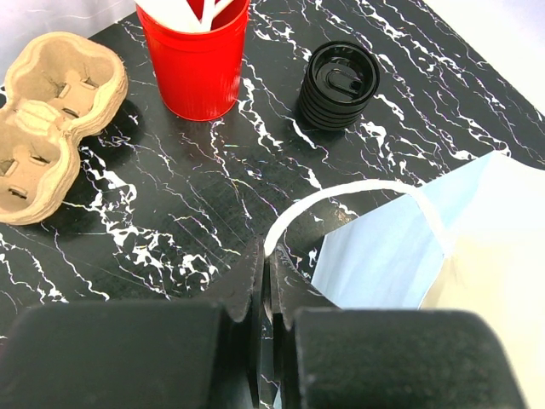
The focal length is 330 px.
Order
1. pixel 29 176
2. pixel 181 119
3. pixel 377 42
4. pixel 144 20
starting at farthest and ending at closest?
pixel 377 42, pixel 181 119, pixel 29 176, pixel 144 20

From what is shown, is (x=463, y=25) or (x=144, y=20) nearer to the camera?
(x=144, y=20)

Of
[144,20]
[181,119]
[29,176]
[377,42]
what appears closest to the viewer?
[144,20]

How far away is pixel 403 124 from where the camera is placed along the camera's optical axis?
493 mm

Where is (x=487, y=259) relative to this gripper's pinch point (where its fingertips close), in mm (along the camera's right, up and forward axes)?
(104, -6, 8)

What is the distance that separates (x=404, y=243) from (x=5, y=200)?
0.378 m

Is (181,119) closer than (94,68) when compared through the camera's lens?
No

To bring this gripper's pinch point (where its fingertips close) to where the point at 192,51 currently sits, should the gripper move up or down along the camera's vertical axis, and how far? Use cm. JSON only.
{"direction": "up", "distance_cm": 16.8}

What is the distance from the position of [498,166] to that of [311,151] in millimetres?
296

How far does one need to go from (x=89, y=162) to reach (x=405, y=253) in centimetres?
37.2

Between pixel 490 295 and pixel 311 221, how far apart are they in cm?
28.6

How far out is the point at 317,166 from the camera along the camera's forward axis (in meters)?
0.451

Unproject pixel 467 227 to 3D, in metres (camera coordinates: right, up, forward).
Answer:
(0.095, -0.010, 0.163)

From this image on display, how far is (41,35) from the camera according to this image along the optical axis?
39.2cm

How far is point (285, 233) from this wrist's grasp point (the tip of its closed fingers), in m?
0.272

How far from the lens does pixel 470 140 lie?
0.507m

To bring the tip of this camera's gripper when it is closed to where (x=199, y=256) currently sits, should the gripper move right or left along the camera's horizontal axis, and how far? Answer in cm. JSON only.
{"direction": "left", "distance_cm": 8.6}

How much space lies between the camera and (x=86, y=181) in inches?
15.49

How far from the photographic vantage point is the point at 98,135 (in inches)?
16.14

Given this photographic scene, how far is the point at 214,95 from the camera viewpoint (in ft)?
1.301

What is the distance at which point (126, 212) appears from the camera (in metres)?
0.393

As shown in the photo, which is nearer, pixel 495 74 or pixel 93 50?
pixel 93 50

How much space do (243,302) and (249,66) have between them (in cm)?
45.3

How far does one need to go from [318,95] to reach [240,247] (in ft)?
0.674

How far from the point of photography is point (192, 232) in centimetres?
40.1

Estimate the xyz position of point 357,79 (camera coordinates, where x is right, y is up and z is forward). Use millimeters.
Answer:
(106, 162, 419)

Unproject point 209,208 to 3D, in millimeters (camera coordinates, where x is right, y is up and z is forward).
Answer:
(-80, -1, 411)
